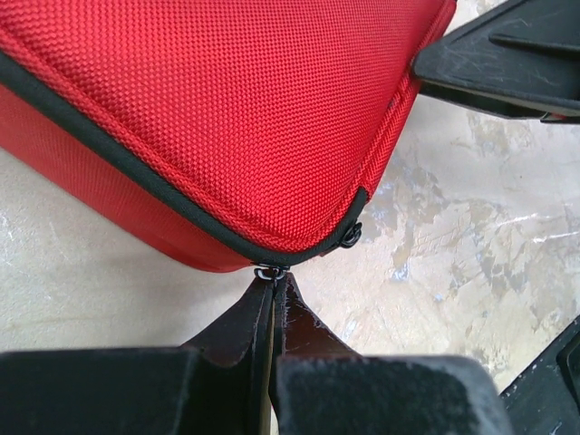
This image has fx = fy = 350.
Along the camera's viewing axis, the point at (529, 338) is three hundred sixty millimetres out.
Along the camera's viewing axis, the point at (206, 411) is forty-two millimetres out.
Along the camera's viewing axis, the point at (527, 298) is three hundred seventy-two millimetres out.
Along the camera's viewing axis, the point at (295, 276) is two hundred twenty-six millimetres out.
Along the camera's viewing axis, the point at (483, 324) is three hundred twenty-two millimetres out.
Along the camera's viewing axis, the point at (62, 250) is one hundred sixty-two millimetres out.
